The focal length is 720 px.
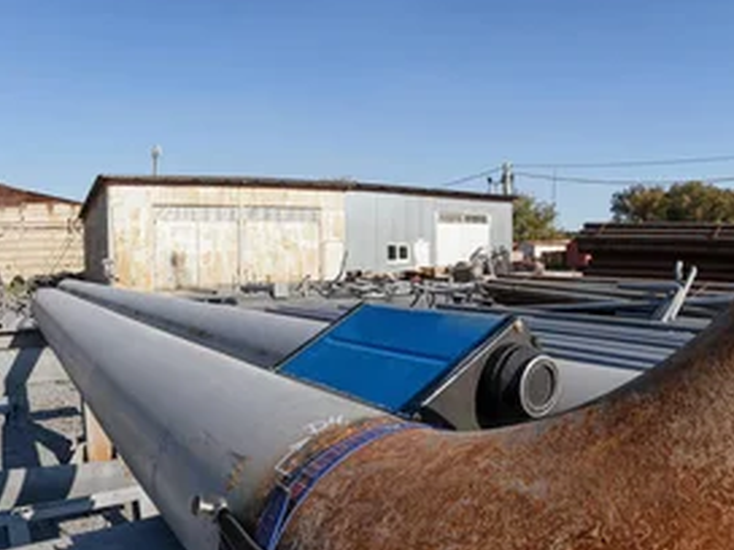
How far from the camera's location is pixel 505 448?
719 millimetres

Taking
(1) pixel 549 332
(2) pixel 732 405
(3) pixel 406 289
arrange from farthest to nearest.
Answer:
(3) pixel 406 289, (1) pixel 549 332, (2) pixel 732 405

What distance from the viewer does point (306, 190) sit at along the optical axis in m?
21.1

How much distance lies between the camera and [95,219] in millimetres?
23532

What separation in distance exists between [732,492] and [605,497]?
92 millimetres

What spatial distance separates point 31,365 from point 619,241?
323 inches

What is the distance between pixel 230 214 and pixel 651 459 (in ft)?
64.8

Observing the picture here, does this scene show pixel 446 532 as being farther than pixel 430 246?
No

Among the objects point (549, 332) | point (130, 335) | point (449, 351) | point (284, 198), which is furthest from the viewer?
point (284, 198)

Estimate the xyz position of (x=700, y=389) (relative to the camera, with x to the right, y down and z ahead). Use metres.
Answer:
(0.28, 0.10, 0.62)

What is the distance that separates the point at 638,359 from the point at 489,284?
18.7 ft

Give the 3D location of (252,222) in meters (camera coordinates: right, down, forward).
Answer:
(-3.27, -1.46, 20.14)

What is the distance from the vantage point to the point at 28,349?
5.45 m

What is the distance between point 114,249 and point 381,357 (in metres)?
18.5

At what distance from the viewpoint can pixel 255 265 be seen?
20219mm

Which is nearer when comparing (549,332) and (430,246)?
(549,332)

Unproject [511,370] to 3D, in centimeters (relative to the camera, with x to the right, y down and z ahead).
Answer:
(25, 17, 125)

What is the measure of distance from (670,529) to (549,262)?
928 inches

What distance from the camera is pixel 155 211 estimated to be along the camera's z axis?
19.0 metres

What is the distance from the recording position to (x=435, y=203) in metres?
23.9

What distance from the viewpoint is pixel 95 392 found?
212 cm

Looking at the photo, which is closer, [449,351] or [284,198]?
[449,351]

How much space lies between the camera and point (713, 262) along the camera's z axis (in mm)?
9260
